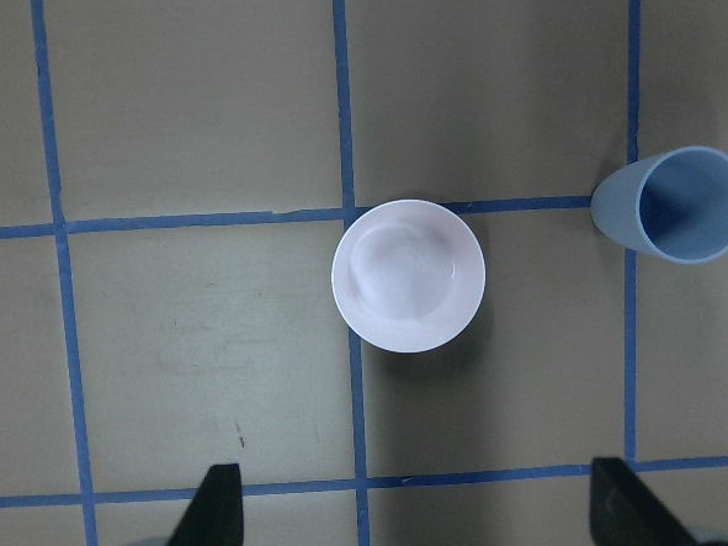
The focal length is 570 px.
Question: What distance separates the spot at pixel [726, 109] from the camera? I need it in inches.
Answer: 18.6 in.

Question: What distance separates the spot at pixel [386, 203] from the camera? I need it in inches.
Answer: 17.3 in.

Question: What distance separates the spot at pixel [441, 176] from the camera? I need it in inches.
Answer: 18.7 in.

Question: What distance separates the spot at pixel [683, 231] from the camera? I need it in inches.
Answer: 17.3 in.

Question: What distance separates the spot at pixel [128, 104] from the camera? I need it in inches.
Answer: 18.2 in.

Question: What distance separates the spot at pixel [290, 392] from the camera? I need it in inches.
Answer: 19.4 in.

